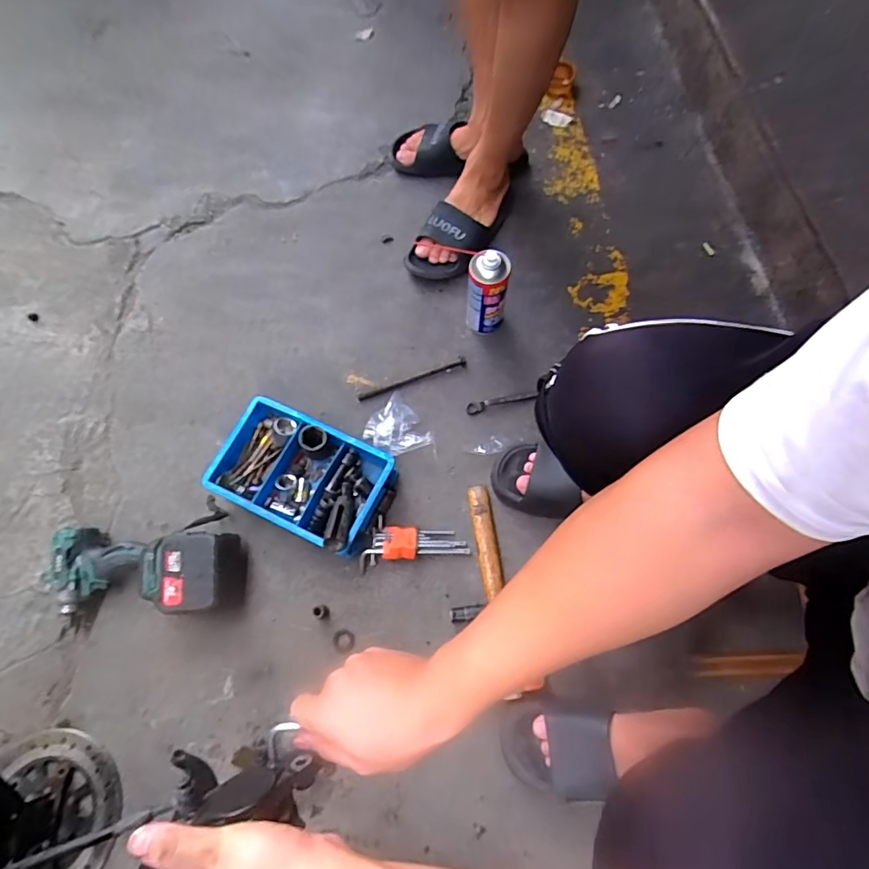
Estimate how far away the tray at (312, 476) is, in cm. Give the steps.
Opposite edges: (226, 438), (385, 516)
Physical size across the view ~ 28.6 cm
Size in the image = sqrt((385 - 226)**2 + (516 - 438)**2) = 177 px
Focal length ~ 500 px
Depth = focal length * physical size / size in the image = 500 * 28.6 / 177 = 80.8 cm
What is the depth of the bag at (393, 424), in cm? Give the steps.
Opposite edges: (390, 397), (432, 445)
Physical size across the view ~ 11.0 cm
Size in the image = sqrt((432 - 390)**2 + (445 - 397)**2) = 64 px
Depth = focal length * physical size / size in the image = 500 * 11.0 / 64 = 85.9 cm
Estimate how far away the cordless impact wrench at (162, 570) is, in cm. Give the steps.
Opposite edges: (47, 571), (248, 569)
Physical size across the view ~ 30.8 cm
Size in the image = sqrt((248 - 47)**2 + (571 - 569)**2) = 201 px
Depth = focal length * physical size / size in the image = 500 * 30.8 / 201 = 76.6 cm
